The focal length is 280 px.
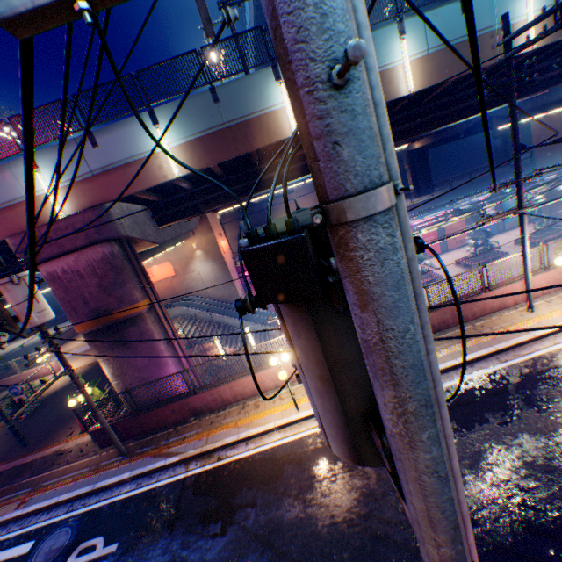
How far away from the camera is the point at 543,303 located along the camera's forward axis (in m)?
11.2

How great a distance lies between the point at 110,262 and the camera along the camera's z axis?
11.4m

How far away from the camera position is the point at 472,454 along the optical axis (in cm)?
715

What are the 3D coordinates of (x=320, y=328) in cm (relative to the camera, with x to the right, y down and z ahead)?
(21, 26, 152)

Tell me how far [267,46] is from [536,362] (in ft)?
47.4

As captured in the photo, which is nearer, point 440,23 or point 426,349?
point 426,349

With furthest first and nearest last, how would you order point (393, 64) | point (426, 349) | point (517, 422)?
point (393, 64) → point (517, 422) → point (426, 349)

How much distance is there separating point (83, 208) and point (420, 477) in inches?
553

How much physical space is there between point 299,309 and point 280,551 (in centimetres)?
798

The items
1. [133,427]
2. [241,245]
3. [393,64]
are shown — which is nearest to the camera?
[241,245]

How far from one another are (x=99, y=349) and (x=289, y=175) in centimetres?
1243

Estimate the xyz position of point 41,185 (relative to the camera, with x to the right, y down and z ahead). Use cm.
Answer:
(-948, -377, 1113)

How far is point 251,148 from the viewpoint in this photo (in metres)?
11.4

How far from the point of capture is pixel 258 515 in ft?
24.7

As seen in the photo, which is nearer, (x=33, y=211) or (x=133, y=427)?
(x=33, y=211)

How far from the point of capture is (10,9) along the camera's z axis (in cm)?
75

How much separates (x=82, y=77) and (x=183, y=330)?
62.8ft

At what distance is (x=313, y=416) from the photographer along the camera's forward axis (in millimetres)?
9969

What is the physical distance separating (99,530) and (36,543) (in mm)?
2367

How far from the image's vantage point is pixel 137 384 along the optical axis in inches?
515

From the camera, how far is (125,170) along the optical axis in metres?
11.3

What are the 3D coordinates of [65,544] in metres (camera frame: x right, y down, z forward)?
(-6.59, 8.06, 8.59)

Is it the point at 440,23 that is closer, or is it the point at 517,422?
the point at 517,422
